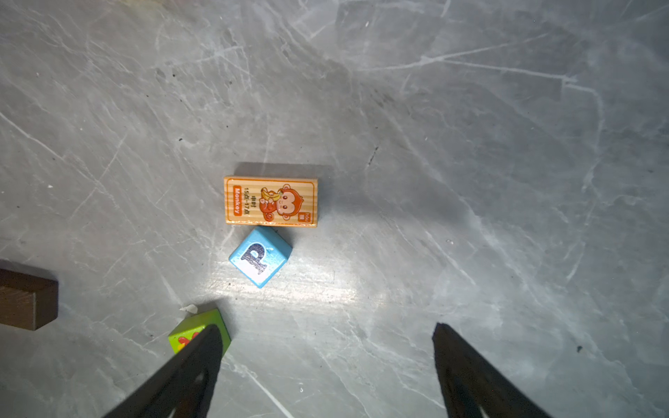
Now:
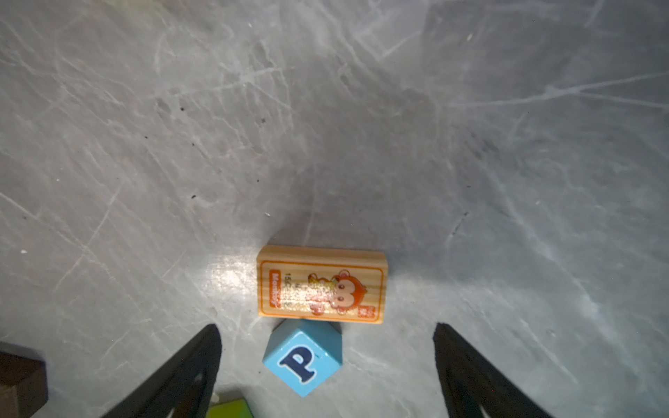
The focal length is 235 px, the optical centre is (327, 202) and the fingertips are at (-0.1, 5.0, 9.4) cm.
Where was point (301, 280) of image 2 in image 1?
[256, 192]
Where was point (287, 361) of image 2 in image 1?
[246, 256]
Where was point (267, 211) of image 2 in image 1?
[234, 149]
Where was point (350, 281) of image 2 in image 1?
[291, 192]
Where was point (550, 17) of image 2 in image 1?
[418, 11]
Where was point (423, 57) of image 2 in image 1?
[337, 37]
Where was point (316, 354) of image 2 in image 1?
[267, 249]
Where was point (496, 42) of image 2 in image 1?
[384, 27]
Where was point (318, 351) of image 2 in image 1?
[269, 247]
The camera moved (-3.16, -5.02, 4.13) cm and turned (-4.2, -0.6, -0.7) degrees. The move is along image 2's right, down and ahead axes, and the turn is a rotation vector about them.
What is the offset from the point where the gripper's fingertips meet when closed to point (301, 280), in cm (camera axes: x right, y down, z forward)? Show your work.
Match in image 1: (256, 192)
Lens distortion: small
Without the rotation = (256, 192) rotated by (4.2, 0.6, 0.7) degrees = (258, 174)
Disparity in y = 174 - 280 = -106 px
Pixels from centre = 174 - 202 = -28 px
Depth = (focal length · move down - pixels from centre · move ahead) / disparity = (235 · (-5.02) - (-28) · 4.13) / (-106) = (-1179.7 - (-115.64)) / (-106) = -1064.06 / (-106) = 10.0 cm
Right of the camera ≈ -1.1 cm
Down from the camera ≈ 3.1 cm
Offset = (right, down, depth) - fingertips = (-1.1, 3.1, 10.0) - (-0.1, 5.0, 9.4) = (-1.0, -1.9, 0.6) cm
Between the fingers? maybe
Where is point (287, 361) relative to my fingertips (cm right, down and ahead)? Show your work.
Match in image 1: (246, 256)
Lens distortion: small
Without the rotation = (246, 256) rotated by (4.2, 0.6, 0.7) degrees = (249, 237)
Disparity in y = 237 - 361 = -124 px
Pixels from centre = 237 - 202 = 35 px
Depth = (focal length · move down - pixels from centre · move ahead) / disparity = (235 · (-5.02) - 35 · 4.13) / (-124) = (-1179.7 - 144.55) / (-124) = -1324.25 / (-124) = 10.7 cm
Right of the camera ≈ -1.8 cm
Down from the camera ≈ 6.8 cm
Offset = (right, down, depth) - fingertips = (-1.8, 6.8, 10.7) - (-0.1, 5.0, 9.4) = (-1.7, 1.8, 1.3) cm
Between the fingers? no
